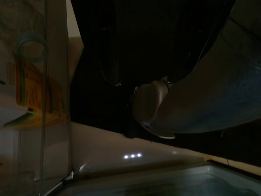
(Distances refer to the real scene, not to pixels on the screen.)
Estimate the distance that separates the spot at pixel (137, 144) and the spot at pixel (80, 170). Round it.
Answer:
Measured in 3D, the distance from the spot at pixel (137, 144) to the spot at pixel (80, 170) is 23cm.
100cm: is the spot at pixel (104, 142) farther than that from the camera?
Answer:
nope
Quick one: depth of the spot at pixel (214, 172)? Round it.
Answer:
The photo places the spot at pixel (214, 172) at a depth of 54cm.
Distance of the spot at pixel (95, 156) from the lens? Round it.
Answer:
The scene depth at the spot at pixel (95, 156) is 62cm.
Which sits further from the lens, the spot at pixel (80, 170) or the spot at pixel (226, 177)?
Answer:
Comparing how far the spot at pixel (226, 177) and the spot at pixel (80, 170) are from the camera, the farther is the spot at pixel (80, 170).
